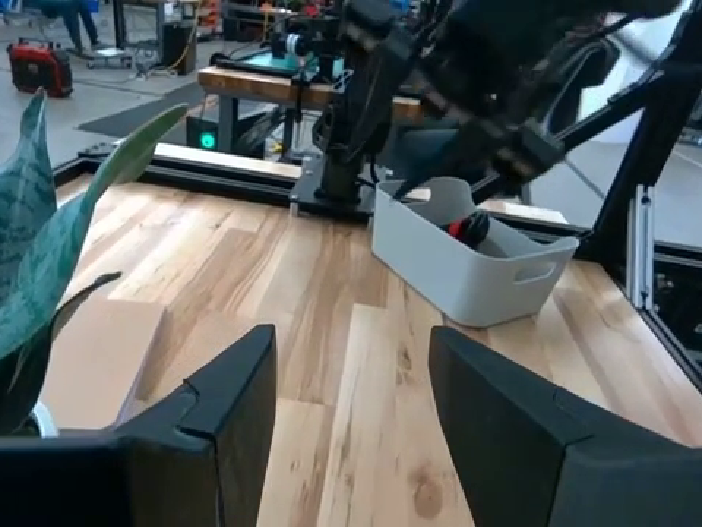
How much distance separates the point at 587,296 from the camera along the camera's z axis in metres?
0.574

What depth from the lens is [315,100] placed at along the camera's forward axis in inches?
62.26

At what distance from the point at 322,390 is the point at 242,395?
1.026ft

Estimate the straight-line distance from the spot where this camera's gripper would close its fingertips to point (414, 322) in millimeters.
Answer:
371

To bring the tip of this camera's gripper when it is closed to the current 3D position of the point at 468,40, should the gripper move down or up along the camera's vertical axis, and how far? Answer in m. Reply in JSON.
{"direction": "up", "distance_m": 0.167}

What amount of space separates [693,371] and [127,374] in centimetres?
51.2

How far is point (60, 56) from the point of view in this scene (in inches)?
155.39

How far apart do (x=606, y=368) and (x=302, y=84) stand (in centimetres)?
139.0

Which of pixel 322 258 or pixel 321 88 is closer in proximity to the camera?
pixel 322 258

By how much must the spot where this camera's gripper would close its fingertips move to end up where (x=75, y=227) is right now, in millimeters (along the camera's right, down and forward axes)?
(-82, -30, 20)

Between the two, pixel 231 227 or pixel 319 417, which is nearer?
pixel 319 417

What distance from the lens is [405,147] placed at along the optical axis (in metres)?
0.592

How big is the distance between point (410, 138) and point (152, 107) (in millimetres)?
4199

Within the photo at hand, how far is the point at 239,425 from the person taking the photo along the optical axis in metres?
0.070

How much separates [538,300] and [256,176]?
43.6cm

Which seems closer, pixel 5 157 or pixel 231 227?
pixel 231 227

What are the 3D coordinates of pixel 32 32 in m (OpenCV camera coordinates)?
(-3.274, -2.372, 4.646)

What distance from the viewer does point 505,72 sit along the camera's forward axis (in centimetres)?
32.1

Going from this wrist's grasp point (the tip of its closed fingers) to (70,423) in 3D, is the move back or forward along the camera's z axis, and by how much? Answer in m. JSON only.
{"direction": "forward", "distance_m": 0.188}

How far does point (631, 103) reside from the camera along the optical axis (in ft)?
1.850

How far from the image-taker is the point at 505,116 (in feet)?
1.088

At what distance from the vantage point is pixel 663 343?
50.7 centimetres

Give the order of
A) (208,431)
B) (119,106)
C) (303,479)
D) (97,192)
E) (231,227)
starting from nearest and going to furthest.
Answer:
1. (208,431)
2. (97,192)
3. (303,479)
4. (231,227)
5. (119,106)

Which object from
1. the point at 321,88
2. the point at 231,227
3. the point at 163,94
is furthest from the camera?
the point at 163,94

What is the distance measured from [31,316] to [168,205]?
0.524 m

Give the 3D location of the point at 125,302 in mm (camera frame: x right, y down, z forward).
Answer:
(-207, 35, 419)

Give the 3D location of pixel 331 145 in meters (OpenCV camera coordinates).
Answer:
(-0.028, -0.157, 0.632)
